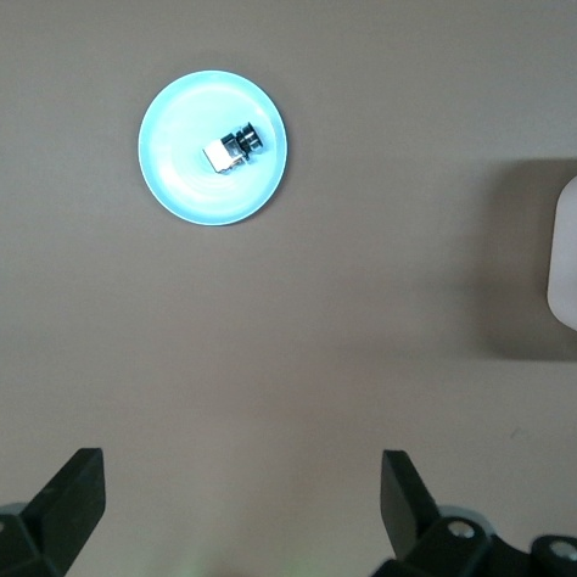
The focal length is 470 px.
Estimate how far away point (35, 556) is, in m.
0.09
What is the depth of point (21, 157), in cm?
60.8
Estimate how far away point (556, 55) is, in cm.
55.8
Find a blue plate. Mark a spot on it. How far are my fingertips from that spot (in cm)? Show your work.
Where the fingertips would meet: pixel (243, 475), depth ≈ 16.4 cm
Blue plate: pixel (205, 104), depth ≈ 58.2 cm
Forward = object depth − fingertip depth = 58.2 − 16.4 = 41.8 cm
Right of the fingertips ≈ -7.4 cm
Down from the fingertips ≈ -30.2 cm
Total distance = √(forward² + right² + down²) = √(41.8² + (-7.4)² + (-30.2)²) = 52.1 cm
